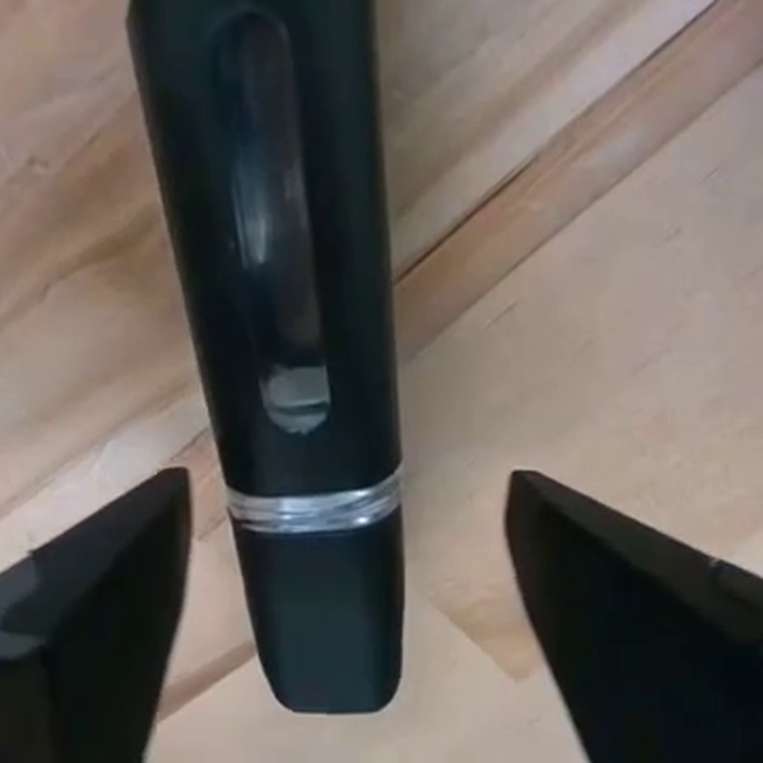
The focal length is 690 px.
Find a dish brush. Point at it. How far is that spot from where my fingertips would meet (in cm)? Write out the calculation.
Where the fingertips would meet: at (361, 506), depth ≈ 11.0 cm
Dish brush: at (276, 318), depth ≈ 8.2 cm
Ahead = object depth - fingertip depth = 8.2 - 11.0 = -2.8 cm
Right of the fingertips ≈ -1.3 cm
Down from the fingertips ≈ -2.7 cm
Straight-line distance = √(ahead² + right² + down²) = √((-2.8)² + (-1.3)² + (-2.7)²) = 4.1 cm
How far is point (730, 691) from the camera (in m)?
0.060
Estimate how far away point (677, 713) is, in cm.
6.7
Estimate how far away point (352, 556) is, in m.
0.095
